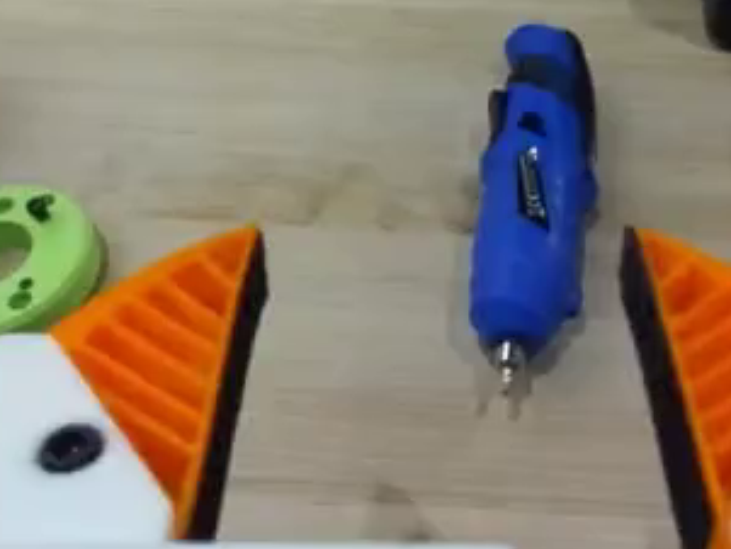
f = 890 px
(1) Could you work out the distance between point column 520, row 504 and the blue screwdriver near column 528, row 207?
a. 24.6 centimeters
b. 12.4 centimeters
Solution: b. 12.4 centimeters
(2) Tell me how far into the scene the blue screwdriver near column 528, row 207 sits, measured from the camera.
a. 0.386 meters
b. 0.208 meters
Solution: a. 0.386 meters
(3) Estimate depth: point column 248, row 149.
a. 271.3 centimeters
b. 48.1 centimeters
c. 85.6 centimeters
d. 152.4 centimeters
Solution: b. 48.1 centimeters
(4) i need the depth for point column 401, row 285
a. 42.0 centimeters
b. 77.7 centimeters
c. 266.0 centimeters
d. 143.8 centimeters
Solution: a. 42.0 centimeters
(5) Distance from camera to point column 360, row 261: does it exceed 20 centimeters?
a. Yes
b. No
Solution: a. Yes
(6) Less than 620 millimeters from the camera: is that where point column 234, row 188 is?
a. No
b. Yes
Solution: b. Yes
